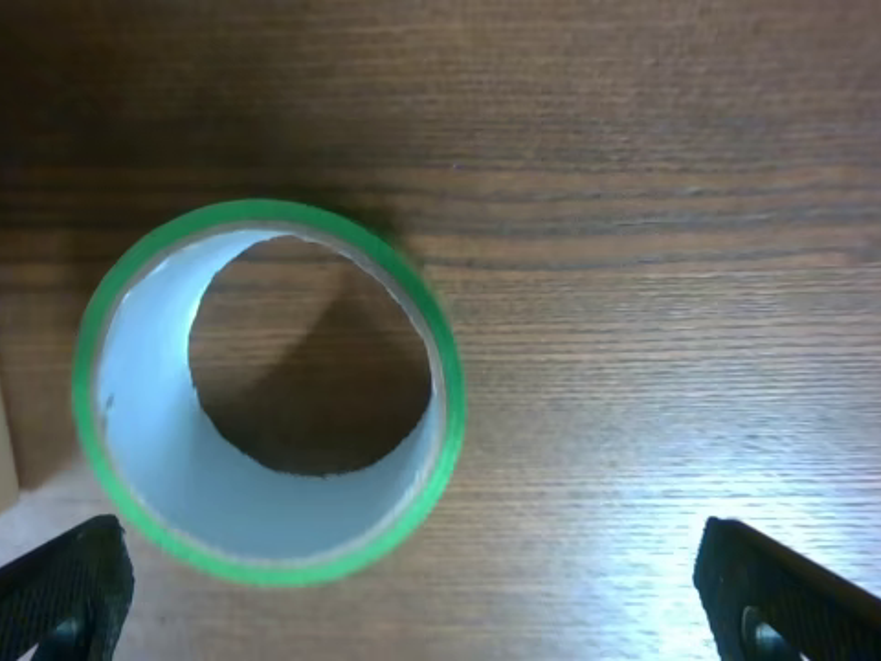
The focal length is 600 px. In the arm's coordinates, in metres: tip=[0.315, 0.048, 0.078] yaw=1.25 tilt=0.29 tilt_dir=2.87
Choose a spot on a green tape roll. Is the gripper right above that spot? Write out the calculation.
Green tape roll: pixel (267, 526)
Where the gripper would land: (421, 453)
Gap right in the image ~ -0.042 m
Gap up in the image ~ -0.027 m
Image right, in the arm's axes = (cos(yaw), sin(yaw)) = (cos(1.25), sin(1.25)) = (0.315, 0.949)
Image up, in the arm's axes = (-sin(yaw), cos(yaw)) = (-0.949, 0.315)
Move = gap right * image right + gap up * image up = -0.042 * (0.315, 0.949) + (-0.027) * (-0.949, 0.315) = (0.012, -0.048) m
Goal = tip + move = (0.315, 0.048) + (0.012, -0.048) = (0.327, 0.000) m
Distance to move = sqrt(0.012**2 + (-0.048)**2) = 0.049 m
Lined up (within 0.02 m)? 0.049 >= 0.02, so no
